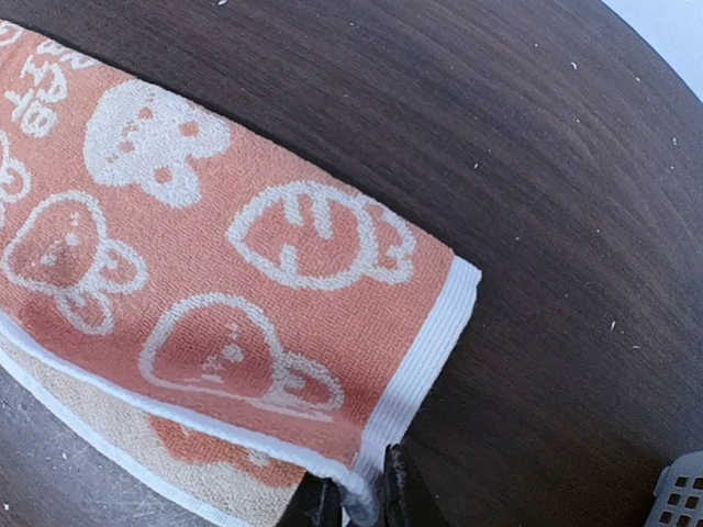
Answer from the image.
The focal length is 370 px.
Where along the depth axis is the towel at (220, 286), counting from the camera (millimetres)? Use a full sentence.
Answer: The depth of the towel at (220, 286) is 118 millimeters.
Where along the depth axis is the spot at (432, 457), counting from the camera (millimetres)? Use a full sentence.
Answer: The depth of the spot at (432, 457) is 127 millimeters.
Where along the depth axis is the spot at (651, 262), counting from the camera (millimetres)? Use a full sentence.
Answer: The depth of the spot at (651, 262) is 173 millimeters.
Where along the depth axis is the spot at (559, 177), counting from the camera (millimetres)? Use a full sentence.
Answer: The depth of the spot at (559, 177) is 170 millimeters.
